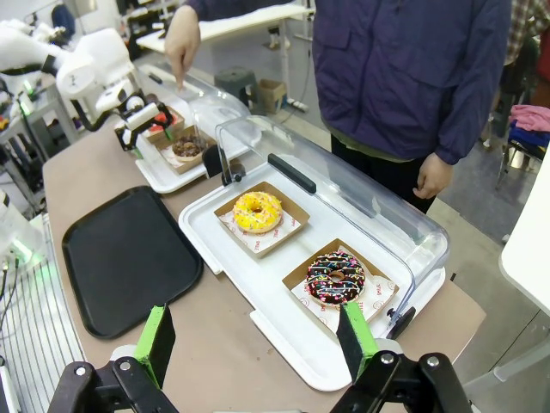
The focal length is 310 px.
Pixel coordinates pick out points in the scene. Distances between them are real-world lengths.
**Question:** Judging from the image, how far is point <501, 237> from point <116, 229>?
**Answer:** Just about 66.0 inches.

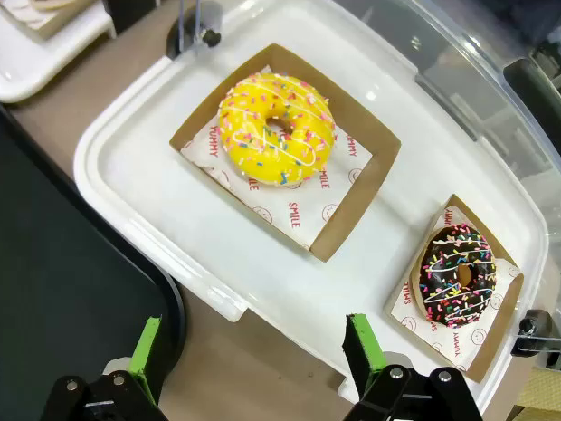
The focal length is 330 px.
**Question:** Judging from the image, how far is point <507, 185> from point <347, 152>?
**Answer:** Just about 7.1 inches.

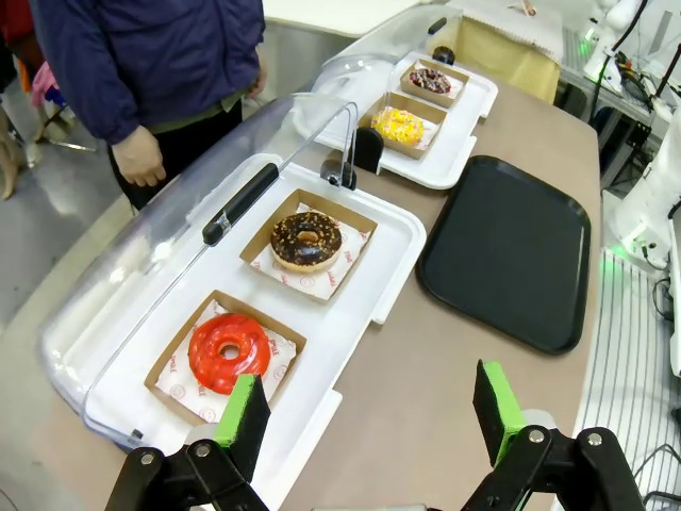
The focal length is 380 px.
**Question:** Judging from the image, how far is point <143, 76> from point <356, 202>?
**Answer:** Just about 15.3 inches.

